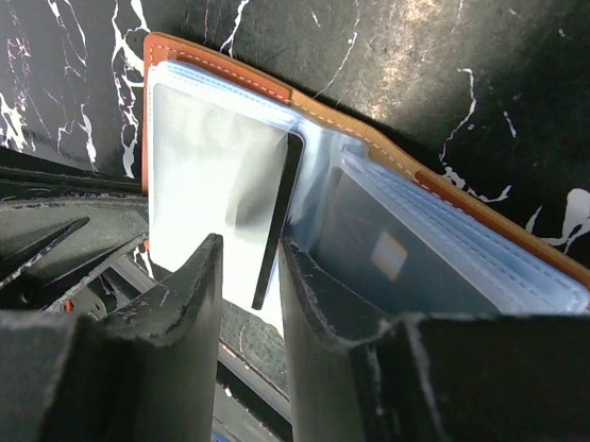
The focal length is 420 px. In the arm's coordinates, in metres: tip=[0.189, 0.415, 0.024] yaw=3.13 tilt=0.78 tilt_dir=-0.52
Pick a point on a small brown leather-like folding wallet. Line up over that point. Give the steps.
Small brown leather-like folding wallet: at (162, 48)
Going straight down, the gripper lands at: (255, 243)
Error right in the image ~ -0.041 m
Error up in the image ~ 0.064 m
Image right, in the arm's axes = (cos(yaw), sin(yaw)) = (cos(3.13), sin(3.13)) = (-1.000, 0.012)
Image up, in the arm's axes = (-sin(yaw), cos(yaw)) = (-0.012, -1.000)
Move = error right * image right + error up * image up = -0.041 * (-1.000, 0.012) + 0.064 * (-0.012, -1.000) = (0.040, -0.064) m
Target = tip + move = (0.189, 0.415) + (0.040, -0.064) = (0.229, 0.351) m
Distance to move = sqrt(0.040**2 + (-0.064)**2) = 0.075 m
Already lined up (within 0.02 m)? 0.075 >= 0.02, so no
